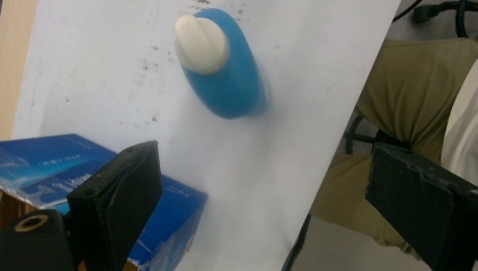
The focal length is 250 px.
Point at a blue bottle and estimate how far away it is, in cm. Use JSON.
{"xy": [213, 50], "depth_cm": 14.8}
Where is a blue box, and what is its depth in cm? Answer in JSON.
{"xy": [49, 164], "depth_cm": 28.3}
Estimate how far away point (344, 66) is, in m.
0.313
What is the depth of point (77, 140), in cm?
37.2
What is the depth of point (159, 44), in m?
0.354
